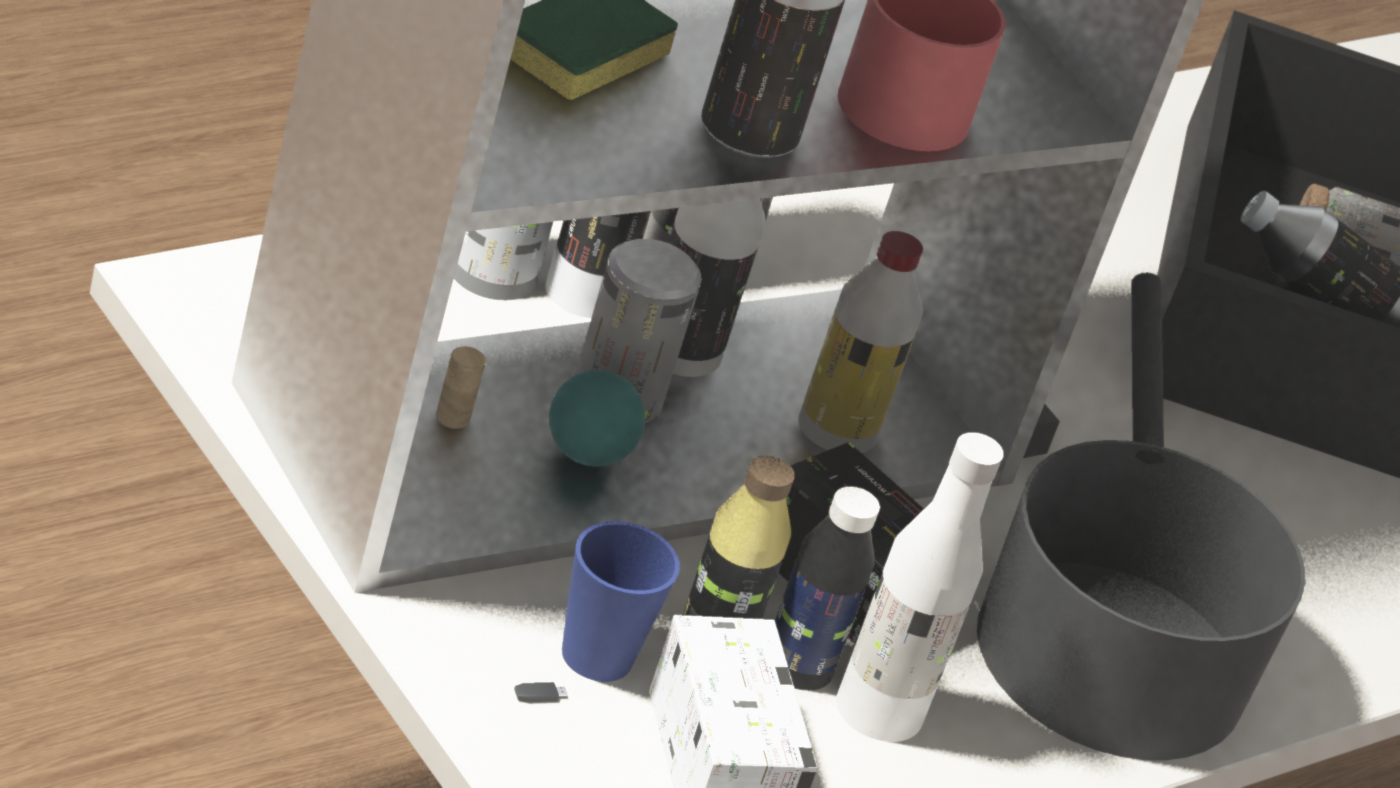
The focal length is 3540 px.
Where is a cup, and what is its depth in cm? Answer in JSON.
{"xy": [615, 597], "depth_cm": 225.2}
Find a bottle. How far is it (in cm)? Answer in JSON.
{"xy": [865, 348], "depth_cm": 247.8}
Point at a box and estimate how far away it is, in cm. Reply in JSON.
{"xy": [729, 707], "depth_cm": 221.6}
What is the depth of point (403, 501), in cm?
237.8
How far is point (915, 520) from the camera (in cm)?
226.1
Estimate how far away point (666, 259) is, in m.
2.455
